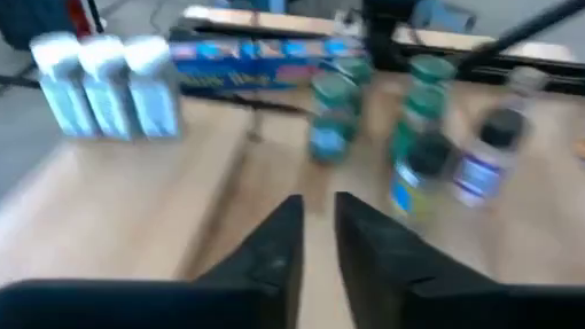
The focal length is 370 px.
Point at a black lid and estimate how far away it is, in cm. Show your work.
Location: (501, 130)
Opposite edges: (485, 119), (520, 136)
Span in the image = sqrt((520 - 485)^2 + (136 - 119)^2) = 39 px
Physical span: about 3.6 cm
Distance from the camera = focal length * physical span / span in the image = 370 * 3.6 / 39 = 34.2 cm
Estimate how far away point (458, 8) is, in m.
2.59
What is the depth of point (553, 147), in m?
0.50
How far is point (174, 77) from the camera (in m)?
0.39
